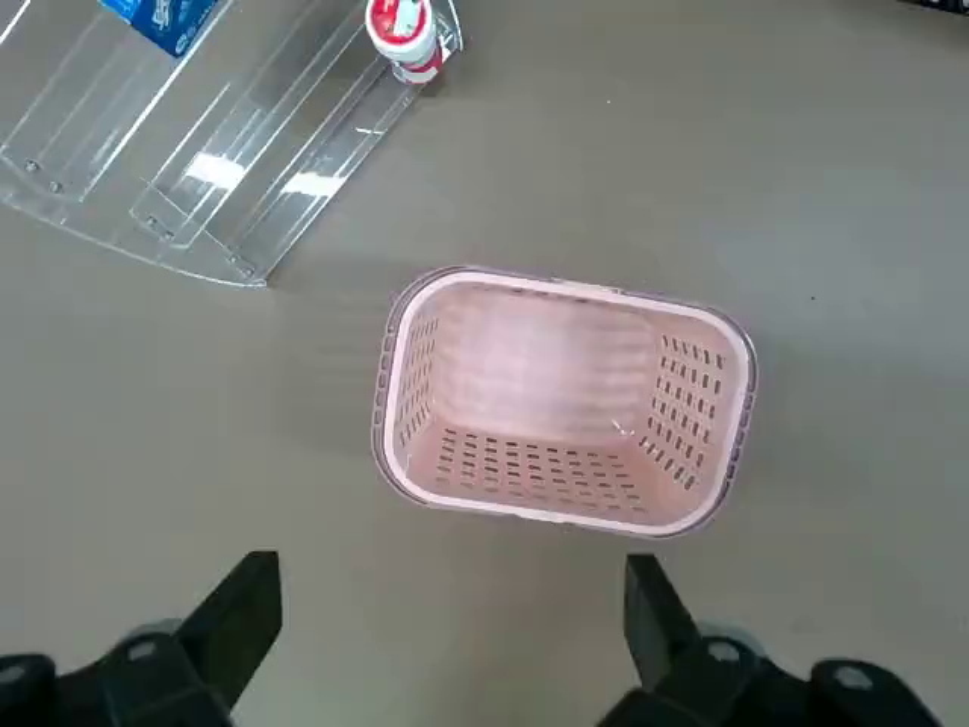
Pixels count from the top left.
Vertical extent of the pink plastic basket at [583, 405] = 176 mm
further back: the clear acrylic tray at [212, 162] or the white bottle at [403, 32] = The clear acrylic tray
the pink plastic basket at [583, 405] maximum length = 299 mm
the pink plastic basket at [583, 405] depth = 645 mm
